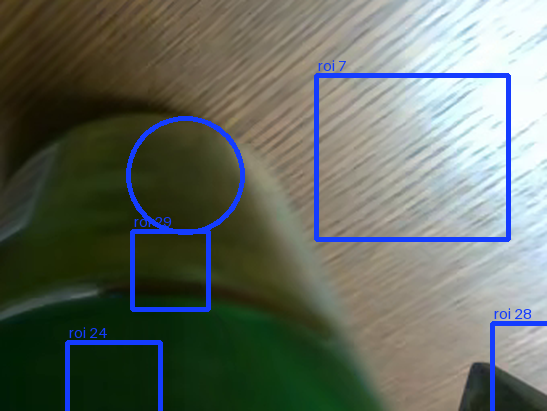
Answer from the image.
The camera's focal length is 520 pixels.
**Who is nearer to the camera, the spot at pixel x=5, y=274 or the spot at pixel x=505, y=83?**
The spot at pixel x=5, y=274.

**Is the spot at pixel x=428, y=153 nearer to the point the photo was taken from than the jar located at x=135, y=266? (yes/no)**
No.

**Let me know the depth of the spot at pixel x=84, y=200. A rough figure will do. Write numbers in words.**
Three inches.

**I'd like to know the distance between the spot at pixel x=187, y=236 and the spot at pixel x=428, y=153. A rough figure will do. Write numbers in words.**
Three inches.

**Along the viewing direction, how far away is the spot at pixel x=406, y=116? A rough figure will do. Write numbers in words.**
Five inches.

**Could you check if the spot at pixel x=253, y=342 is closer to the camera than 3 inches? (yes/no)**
Yes.

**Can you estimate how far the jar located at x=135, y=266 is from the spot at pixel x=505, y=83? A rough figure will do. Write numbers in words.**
Four inches.

